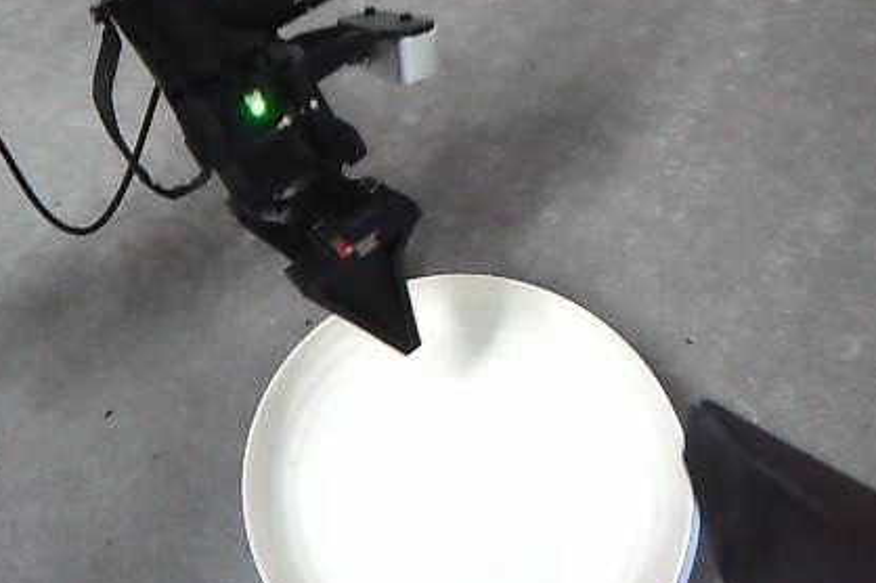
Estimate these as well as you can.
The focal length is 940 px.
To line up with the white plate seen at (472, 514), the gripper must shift right.
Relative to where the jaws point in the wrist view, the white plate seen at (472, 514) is 22.2 centimeters down.
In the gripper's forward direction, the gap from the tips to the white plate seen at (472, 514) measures 25.6 centimeters.
